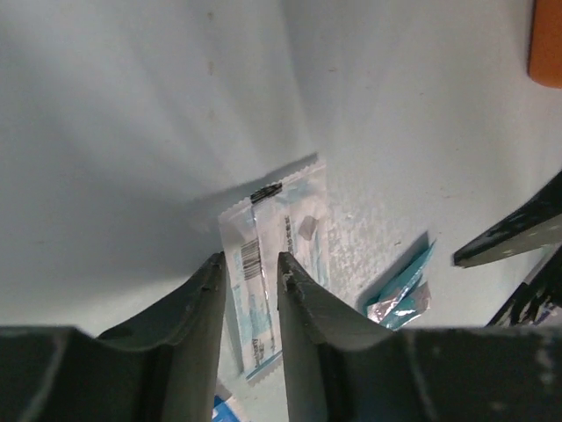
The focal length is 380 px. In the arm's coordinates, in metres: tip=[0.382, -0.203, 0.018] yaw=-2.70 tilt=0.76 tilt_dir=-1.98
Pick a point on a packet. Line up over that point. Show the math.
Packet: at (273, 224)
Spot straight below the gripper: (235, 251)
Error right in the picture: about 0.020 m
Error up in the picture: about 0.007 m
Picture right, in the arm's axes = (cos(yaw), sin(yaw)) = (cos(-2.70), sin(-2.70)) = (-0.904, -0.427)
Picture up, in the arm's axes = (-sin(yaw), cos(yaw)) = (0.427, -0.904)
Move = error right * picture right + error up * picture up = 0.020 * (-0.904, -0.427) + 0.007 * (0.427, -0.904) = (-0.015, -0.015) m
New position = tip + move = (0.382, -0.203) + (-0.015, -0.015) = (0.367, -0.218) m
Distance to move = sqrt((-0.015)^2 + (-0.015)^2) = 0.021 m
Lined up already (within 0.02 m)? 0.021 >= 0.02, so no
